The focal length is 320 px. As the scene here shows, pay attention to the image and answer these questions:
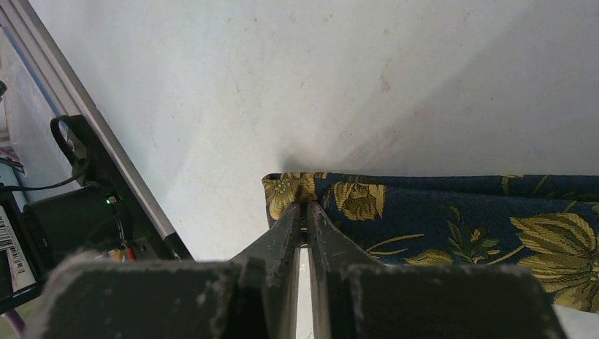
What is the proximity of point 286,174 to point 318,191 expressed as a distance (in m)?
0.019

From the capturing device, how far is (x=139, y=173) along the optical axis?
0.265m

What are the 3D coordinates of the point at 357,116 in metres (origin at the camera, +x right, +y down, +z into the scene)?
(0.024, -0.022, 0.128)

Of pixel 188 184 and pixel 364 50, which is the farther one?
pixel 188 184

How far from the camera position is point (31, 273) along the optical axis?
22.1 centimetres

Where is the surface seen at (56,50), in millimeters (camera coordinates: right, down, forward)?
(-241, -119, 313)

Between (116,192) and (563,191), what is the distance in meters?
0.303

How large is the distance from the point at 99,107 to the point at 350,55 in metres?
0.250

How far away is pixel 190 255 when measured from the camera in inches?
10.01

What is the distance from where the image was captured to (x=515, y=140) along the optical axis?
3.80 inches

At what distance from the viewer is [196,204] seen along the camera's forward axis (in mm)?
222

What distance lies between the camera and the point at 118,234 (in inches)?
10.76

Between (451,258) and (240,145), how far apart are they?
4.66 inches

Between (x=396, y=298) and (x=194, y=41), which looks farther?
(x=194, y=41)

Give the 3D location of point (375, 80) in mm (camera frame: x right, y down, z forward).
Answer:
(29, -34, 119)

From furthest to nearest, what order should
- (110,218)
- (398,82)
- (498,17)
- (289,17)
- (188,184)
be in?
1. (110,218)
2. (188,184)
3. (289,17)
4. (398,82)
5. (498,17)

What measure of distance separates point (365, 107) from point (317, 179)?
0.038 metres

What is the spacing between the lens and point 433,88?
10.7 cm

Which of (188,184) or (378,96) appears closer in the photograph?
(378,96)

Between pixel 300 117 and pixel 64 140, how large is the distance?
26.3cm

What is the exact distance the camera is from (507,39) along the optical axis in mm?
91

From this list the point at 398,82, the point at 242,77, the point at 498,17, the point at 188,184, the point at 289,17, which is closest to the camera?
the point at 498,17

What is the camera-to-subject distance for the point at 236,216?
0.647 ft
